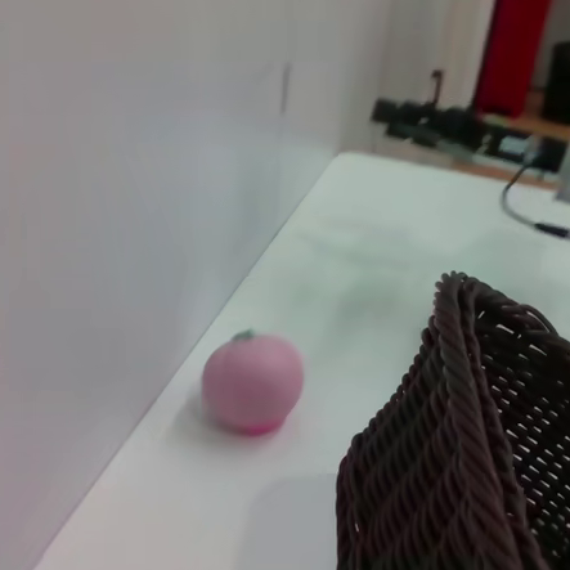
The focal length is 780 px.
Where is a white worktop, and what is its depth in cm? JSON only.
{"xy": [364, 275], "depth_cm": 65.5}
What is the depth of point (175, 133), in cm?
45.7
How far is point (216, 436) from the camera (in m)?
0.496
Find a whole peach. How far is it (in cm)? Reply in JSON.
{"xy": [255, 382], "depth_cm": 47.3}
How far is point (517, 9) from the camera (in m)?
2.314
